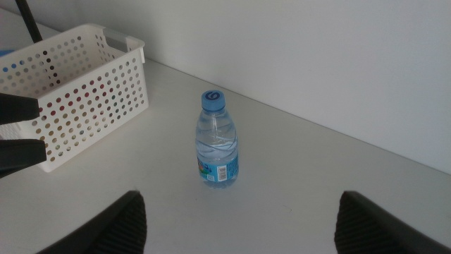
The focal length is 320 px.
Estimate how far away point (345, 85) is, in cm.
54.9
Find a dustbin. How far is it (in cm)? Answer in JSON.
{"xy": [77, 92], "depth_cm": 52.0}
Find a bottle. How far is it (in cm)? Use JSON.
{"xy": [217, 138], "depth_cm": 44.3}
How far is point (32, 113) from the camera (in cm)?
35.0
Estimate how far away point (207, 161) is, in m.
0.466
